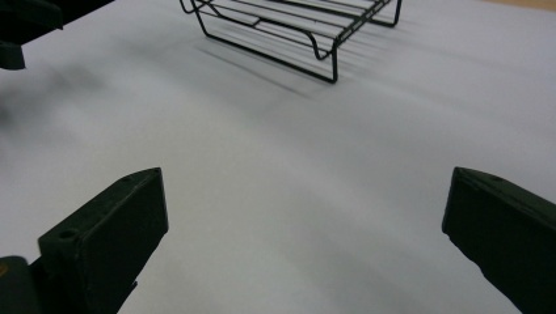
What is the depth value of pixel (171,161) in centimeters? Reply in plain English. Answer: 23.0 centimeters from the camera.
Pixel (123,121) or pixel (226,219), farther from camera? Reply in plain English. Answer: Pixel (123,121) is further.
Pixel (377,28) is further than pixel (443,278) by how much in centimeters? Reply in plain English. Answer: It's 15.4 centimeters deeper.
distance from camera to pixel (538,97) in centimeters? Reply in plain English. Answer: Somewhere near 20.7 centimeters.
What's the distance to pixel (148,145) from the camera position in centimeters? Reply in plain English. Answer: About 24.6 centimeters.
How far do you reckon pixel (226,219) is from pixel (377,28) in centimeters? Reply in plain English. Answer: Close to 25.2 centimeters.
how far between pixel (148,145) and pixel (538,97)
[centimeters] Reply in plain English. Answer: I get 30.7 centimeters.
Please estimate how far pixel (171,161) lies from pixel (443,278). [centimeters] Reply in plain English. Answer: Somewhere around 20.0 centimeters.
